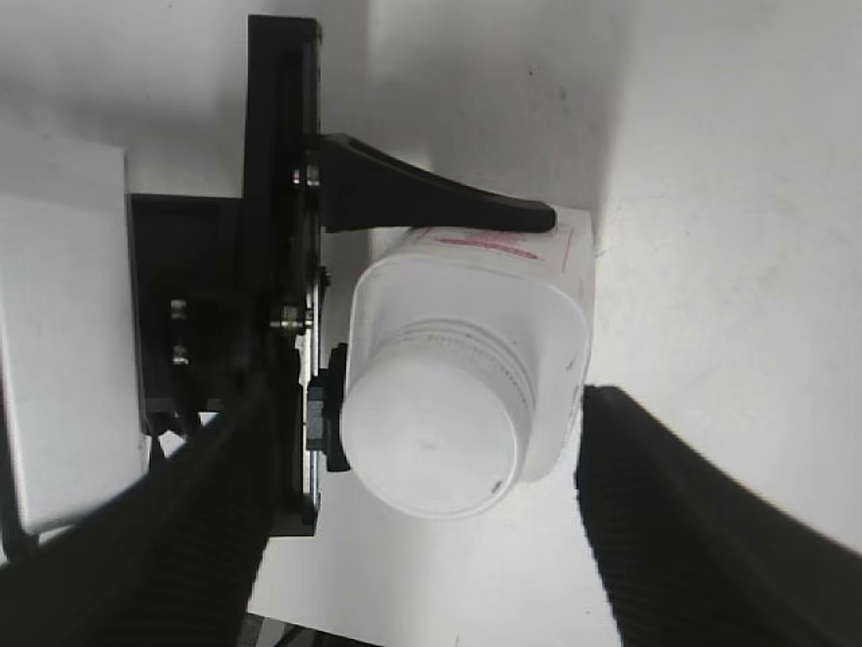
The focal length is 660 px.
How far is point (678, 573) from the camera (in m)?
0.079
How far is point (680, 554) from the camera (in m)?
0.078
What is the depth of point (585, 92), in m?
0.218
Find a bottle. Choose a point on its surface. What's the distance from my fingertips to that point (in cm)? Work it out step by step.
Where the fingertips would meet: at (427, 437), depth ≈ 12.1 cm
Bottle: at (472, 320), depth ≈ 14.2 cm
Forward = object depth - fingertip depth = 14.2 - 12.1 = 2.1 cm
Right of the fingertips ≈ 0.9 cm
Down from the fingertips ≈ -2.1 cm
Straight-line distance = √(forward² + right² + down²) = √(2.1² + 0.9² + (-2.1)²) = 3.1 cm
